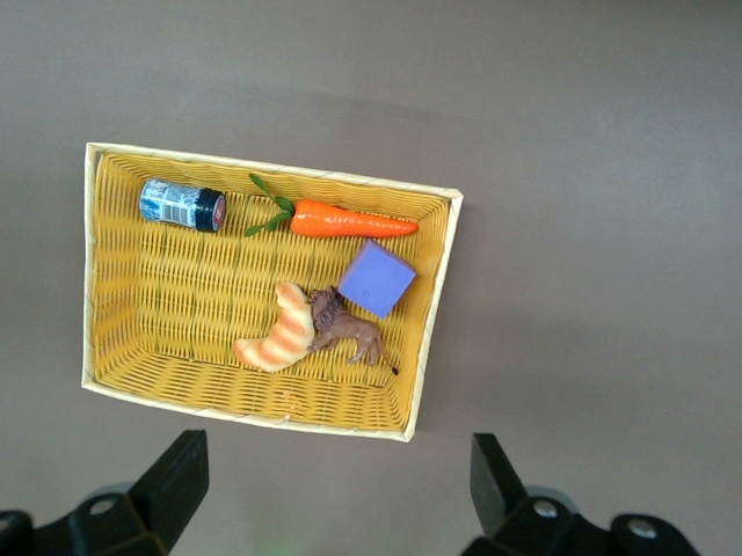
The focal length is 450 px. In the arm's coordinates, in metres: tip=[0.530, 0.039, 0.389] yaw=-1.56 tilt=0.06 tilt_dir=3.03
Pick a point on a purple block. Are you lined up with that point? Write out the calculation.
Purple block: at (377, 277)
Going straight down, the gripper lands at: (363, 280)
Offset right in the image ≈ 0.015 m
Offset up in the image ≈ 0.003 m
Image right, in the arm's axes = (cos(yaw), sin(yaw)) = (cos(-1.56), sin(-1.56)) = (0.011, -1.000)
Image up, in the arm's axes = (-sin(yaw), cos(yaw)) = (1.000, 0.011)
Move = offset right * image right + offset up * image up = 0.015 * (0.011, -1.000) + 0.003 * (1.000, 0.011) = (0.003, -0.015) m
Target = tip + move = (0.530, 0.039) + (0.003, -0.015) = (0.533, 0.024) m
Length of the move = sqrt(0.003^2 + (-0.015)^2) = 0.015 m
Lined up (within 0.02 m)? 0.015 < 0.02, so yes
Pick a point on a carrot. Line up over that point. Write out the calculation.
Carrot: at (315, 219)
Going straight down, the gripper lands at: (363, 280)
Offset right in the image ≈ -0.052 m
Offset up in the image ≈ 0.065 m
Image right, in the arm's axes = (cos(yaw), sin(yaw)) = (cos(-1.56), sin(-1.56)) = (0.011, -1.000)
Image up, in the arm's axes = (-sin(yaw), cos(yaw)) = (1.000, 0.011)
Move = offset right * image right + offset up * image up = -0.052 * (0.011, -1.000) + 0.065 * (1.000, 0.011) = (0.064, 0.053) m
Target = tip + move = (0.530, 0.039) + (0.064, 0.053) = (0.594, 0.092) m
Length of the move = sqrt(0.064^2 + 0.053^2) = 0.083 m
Already lined up (within 0.02 m)? 0.083 >= 0.02, so no
